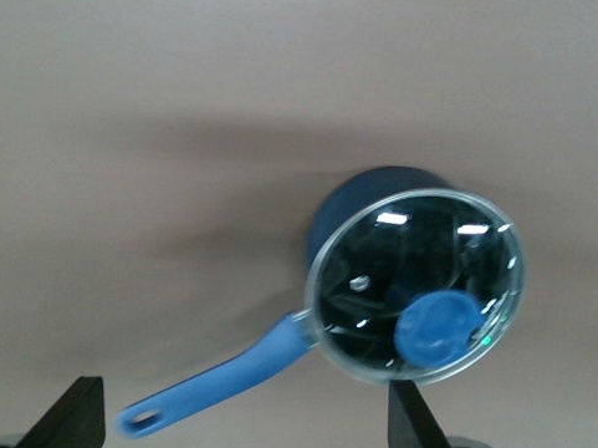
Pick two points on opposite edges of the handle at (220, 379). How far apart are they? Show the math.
Actual span ~ 16.4 cm
Endpoints: (126, 435), (306, 329)
Span in pixels = sqrt((306 - 126)**2 + (435 - 329)**2) = 209 px
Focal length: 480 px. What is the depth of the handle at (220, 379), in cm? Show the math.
Distance = focal length * actual span / span in pixels = 480 * 16.4 / 209 = 37.7 cm
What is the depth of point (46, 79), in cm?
38.0
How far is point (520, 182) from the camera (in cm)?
44.1
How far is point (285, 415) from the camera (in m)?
0.514
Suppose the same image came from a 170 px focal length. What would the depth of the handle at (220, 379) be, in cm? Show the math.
Distance = focal length * actual span / span in pixels = 170 * 16.4 / 209 = 13.3 cm
